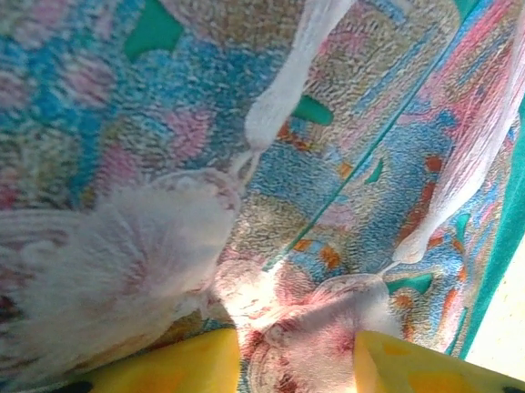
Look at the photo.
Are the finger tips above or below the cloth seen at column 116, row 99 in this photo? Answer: Below.
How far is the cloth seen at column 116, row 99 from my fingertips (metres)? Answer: Approximately 0.071 m.
